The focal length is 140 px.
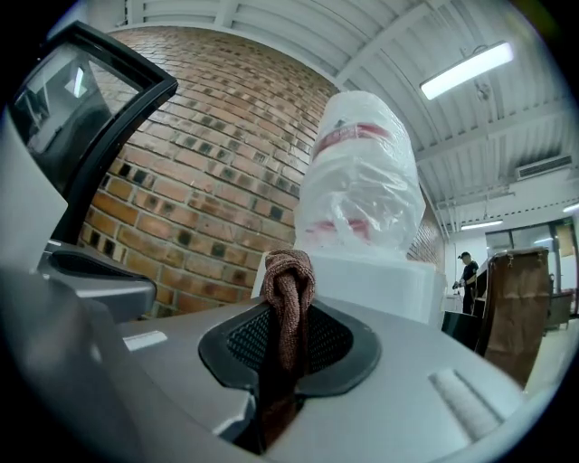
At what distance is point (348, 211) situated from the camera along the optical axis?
0.525 ft

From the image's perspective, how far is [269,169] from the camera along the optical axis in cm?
48.9

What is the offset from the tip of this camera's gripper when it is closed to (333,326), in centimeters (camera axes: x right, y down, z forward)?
(3.1, 0.3, -4.0)

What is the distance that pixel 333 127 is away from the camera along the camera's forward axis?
262mm

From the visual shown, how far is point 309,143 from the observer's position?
1.992 feet

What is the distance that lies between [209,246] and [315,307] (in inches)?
15.19

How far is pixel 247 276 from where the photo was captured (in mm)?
409

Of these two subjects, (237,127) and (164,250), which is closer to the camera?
(164,250)

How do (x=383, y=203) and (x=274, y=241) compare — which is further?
(x=274, y=241)

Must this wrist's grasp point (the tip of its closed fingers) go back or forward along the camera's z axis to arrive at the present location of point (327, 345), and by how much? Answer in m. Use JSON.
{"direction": "back", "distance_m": 0.040}

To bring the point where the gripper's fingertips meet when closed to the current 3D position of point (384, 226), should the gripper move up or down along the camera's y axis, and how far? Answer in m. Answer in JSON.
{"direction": "up", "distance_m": 0.056}

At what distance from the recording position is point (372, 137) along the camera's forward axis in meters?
0.186

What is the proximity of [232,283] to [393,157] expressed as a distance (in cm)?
48.7

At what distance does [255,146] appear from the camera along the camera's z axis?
47.4 centimetres

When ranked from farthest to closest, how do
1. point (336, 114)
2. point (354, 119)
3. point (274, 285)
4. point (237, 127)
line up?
point (237, 127) → point (336, 114) → point (354, 119) → point (274, 285)

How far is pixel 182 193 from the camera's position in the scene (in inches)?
13.60

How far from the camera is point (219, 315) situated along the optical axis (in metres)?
0.061

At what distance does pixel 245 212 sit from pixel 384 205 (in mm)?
387

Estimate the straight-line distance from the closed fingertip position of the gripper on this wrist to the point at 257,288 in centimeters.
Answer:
17.1

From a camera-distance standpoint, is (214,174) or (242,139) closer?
(214,174)

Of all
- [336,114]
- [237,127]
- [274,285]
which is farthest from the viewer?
[237,127]

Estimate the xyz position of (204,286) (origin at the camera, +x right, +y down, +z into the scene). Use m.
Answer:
(-0.256, 0.169, 0.345)

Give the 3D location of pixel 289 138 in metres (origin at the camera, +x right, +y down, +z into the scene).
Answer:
(-0.010, -0.406, 0.553)

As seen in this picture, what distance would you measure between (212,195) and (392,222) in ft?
1.491

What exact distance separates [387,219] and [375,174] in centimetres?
6.4

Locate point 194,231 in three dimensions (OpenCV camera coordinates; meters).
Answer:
(-0.282, 0.009, 0.354)

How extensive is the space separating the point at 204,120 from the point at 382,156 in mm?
600
